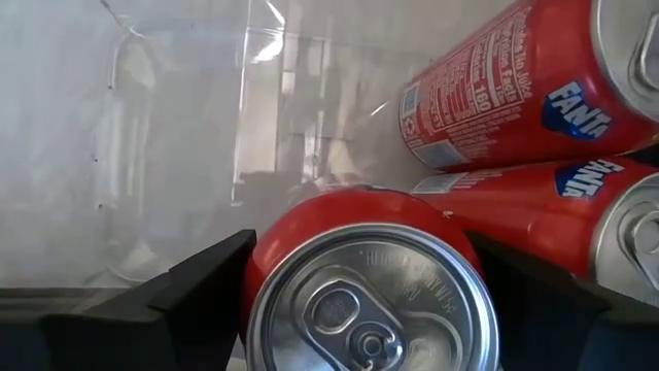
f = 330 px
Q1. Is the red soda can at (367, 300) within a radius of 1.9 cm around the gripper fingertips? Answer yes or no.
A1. No.

